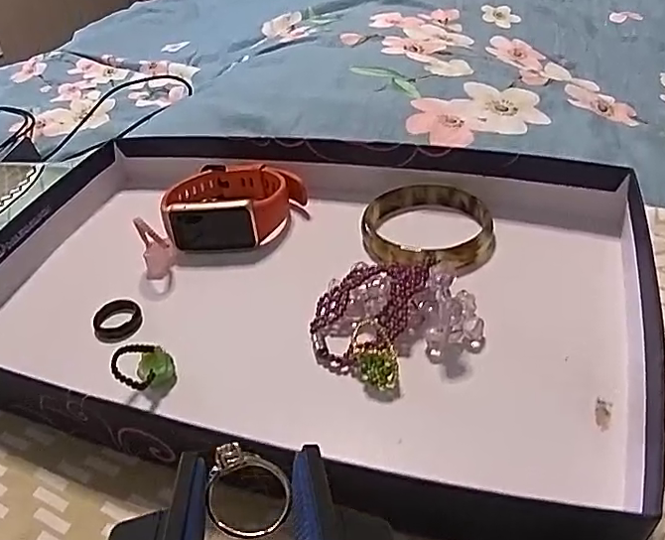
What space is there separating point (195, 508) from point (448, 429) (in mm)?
119

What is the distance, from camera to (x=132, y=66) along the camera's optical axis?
996 millimetres

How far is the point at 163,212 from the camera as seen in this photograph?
0.958ft

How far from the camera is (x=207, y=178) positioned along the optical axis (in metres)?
0.33

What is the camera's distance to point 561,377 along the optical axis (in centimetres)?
21.3

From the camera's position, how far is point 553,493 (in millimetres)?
175

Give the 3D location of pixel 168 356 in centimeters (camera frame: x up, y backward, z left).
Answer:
(-3.4, -23.3, 6.4)

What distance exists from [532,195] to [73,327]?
0.754 ft

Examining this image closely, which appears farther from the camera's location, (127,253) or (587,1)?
(587,1)

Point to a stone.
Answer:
(247,496)

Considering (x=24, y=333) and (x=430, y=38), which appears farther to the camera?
(x=430, y=38)

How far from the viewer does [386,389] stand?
0.714 feet

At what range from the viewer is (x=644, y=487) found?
0.15 meters

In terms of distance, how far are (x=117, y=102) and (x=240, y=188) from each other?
2.029 feet

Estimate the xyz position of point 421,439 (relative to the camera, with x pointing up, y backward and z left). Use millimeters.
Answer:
(-56, -198, -31)

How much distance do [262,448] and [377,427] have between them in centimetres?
5.4

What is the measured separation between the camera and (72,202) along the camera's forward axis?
13.15 inches

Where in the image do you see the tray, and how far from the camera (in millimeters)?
(490, 522), 152 millimeters

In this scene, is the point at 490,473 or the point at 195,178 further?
the point at 195,178
